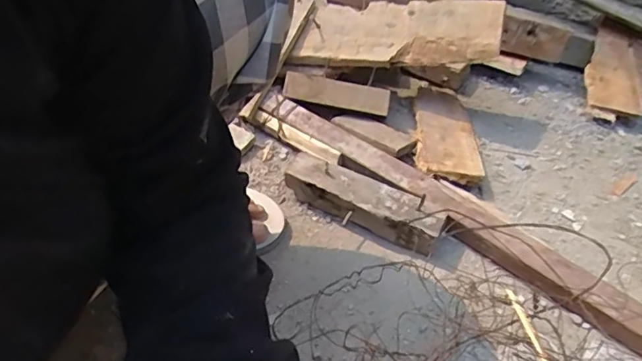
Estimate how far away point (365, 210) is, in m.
0.615
